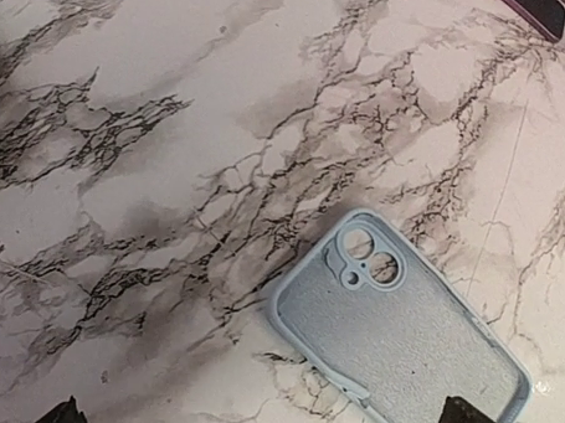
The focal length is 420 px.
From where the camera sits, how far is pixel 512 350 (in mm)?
212

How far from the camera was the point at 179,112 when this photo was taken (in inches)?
8.33

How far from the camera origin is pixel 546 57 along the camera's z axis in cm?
29.4

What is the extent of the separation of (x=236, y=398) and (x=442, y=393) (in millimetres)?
107

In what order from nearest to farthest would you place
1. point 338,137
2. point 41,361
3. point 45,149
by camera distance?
1. point 41,361
2. point 45,149
3. point 338,137

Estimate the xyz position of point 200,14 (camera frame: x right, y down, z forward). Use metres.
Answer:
(-0.049, -0.120, 0.233)

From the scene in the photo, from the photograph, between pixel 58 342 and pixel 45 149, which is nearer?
pixel 58 342

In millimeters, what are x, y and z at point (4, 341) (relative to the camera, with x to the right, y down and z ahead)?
(-131, 62, 161)

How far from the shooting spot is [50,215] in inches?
7.21

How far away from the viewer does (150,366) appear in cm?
17.4

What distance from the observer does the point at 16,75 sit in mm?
199

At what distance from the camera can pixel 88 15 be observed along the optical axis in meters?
0.219

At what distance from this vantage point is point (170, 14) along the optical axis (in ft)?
0.752

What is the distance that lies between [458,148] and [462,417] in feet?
0.632

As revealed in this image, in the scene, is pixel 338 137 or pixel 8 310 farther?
pixel 338 137

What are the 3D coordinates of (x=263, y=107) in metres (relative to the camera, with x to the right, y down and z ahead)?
(-0.010, -0.056, 0.222)

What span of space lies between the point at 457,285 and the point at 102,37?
24.7cm

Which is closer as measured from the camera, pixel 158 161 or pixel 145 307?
pixel 145 307

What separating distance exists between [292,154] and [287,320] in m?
0.085

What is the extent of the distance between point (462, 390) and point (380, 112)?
0.534ft

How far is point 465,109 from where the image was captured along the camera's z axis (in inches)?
9.92

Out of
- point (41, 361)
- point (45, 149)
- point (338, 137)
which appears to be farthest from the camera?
point (338, 137)

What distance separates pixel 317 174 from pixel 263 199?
0.032 m
